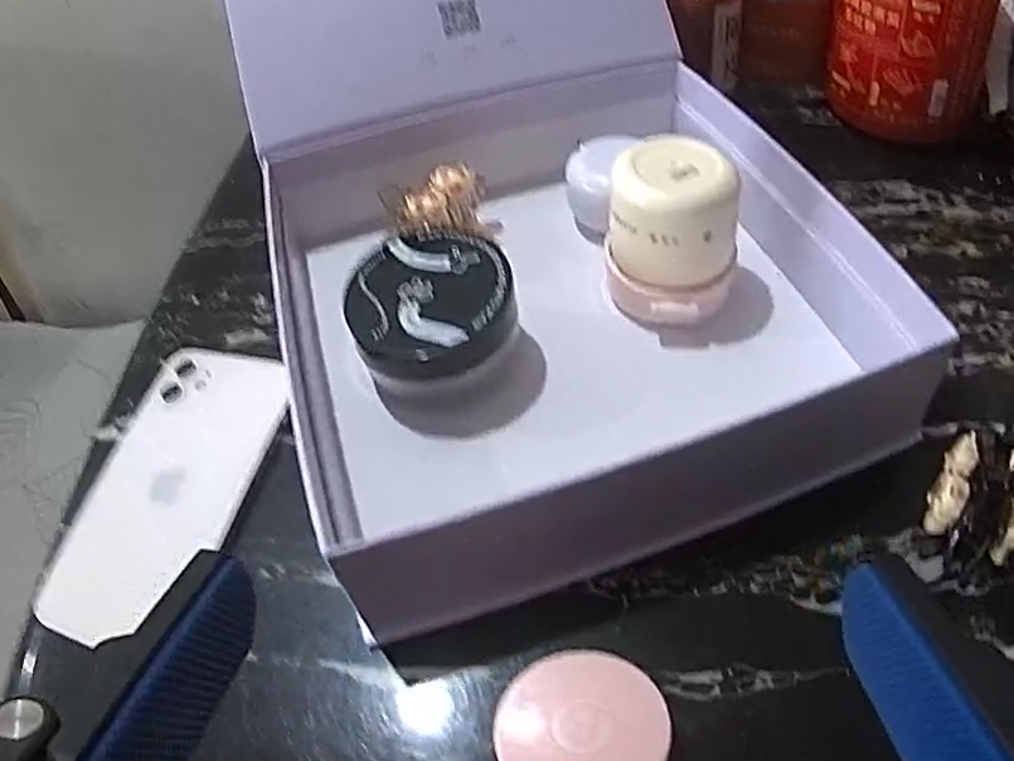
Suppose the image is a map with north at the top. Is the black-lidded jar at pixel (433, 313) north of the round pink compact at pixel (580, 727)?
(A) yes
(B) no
A
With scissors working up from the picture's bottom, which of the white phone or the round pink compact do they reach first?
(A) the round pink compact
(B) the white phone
A
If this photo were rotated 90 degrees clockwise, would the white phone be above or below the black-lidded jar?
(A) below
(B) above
B
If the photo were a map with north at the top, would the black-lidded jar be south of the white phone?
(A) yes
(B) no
B
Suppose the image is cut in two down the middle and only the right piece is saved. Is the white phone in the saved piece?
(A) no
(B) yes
A
